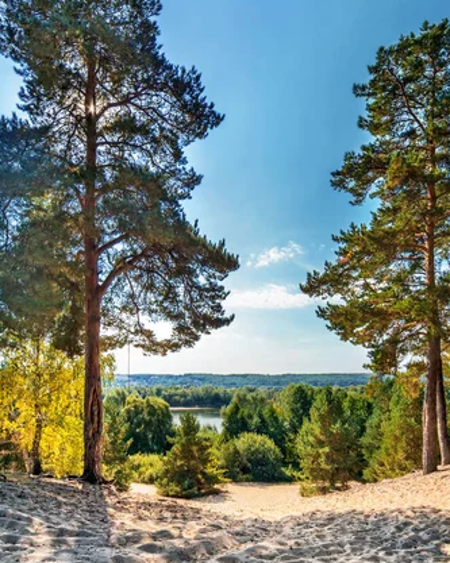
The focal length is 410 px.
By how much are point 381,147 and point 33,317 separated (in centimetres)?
1043

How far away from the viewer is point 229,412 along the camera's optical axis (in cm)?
5587

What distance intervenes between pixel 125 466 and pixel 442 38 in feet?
87.8

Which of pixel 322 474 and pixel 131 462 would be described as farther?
pixel 131 462

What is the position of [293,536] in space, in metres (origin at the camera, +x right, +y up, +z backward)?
(1.01, -3.66, -6.11)

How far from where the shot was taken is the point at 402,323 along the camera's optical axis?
11.3 metres

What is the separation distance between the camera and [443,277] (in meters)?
10.2

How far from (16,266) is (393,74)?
1083 cm

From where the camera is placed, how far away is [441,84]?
11195 mm

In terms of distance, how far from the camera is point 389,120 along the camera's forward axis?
38.6ft

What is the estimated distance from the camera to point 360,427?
1747 inches

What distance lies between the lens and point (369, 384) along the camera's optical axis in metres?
12.2

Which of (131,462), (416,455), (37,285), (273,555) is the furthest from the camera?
(131,462)

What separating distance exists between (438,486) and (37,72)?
1289 centimetres

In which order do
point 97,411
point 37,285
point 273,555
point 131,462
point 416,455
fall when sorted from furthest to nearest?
1. point 131,462
2. point 416,455
3. point 97,411
4. point 37,285
5. point 273,555

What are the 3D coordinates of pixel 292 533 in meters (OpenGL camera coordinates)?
(1.04, -3.78, -6.38)

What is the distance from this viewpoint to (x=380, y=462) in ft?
97.7

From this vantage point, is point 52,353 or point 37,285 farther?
point 52,353

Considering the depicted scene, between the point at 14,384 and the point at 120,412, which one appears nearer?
the point at 14,384

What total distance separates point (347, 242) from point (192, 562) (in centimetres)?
902

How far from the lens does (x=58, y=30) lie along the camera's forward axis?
328 inches

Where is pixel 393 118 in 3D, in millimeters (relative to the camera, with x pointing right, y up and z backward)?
(5053, 4893, -11745)

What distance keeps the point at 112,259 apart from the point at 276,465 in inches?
1469
